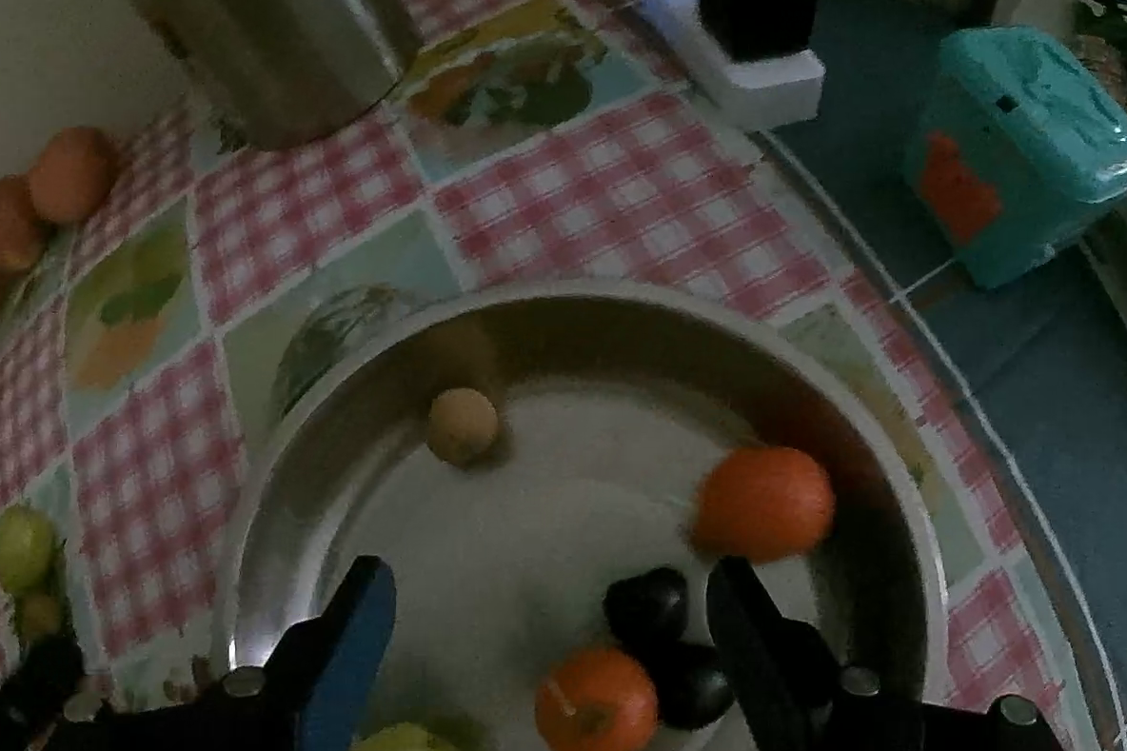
Judging by the image, how wide do you think the small brown fruit is, in m? Round it.
0.03 meters

From this vantage point, how far off is the small brown fruit, in m? Round it.
0.19 meters

Pick the farther one: the teal box or the black plug.
the black plug

Tell me the distance between the steel bowl seen at column 598, row 309 and the small brown fruit seen at column 464, row 425. I need it in m. Round it.
0.06 meters

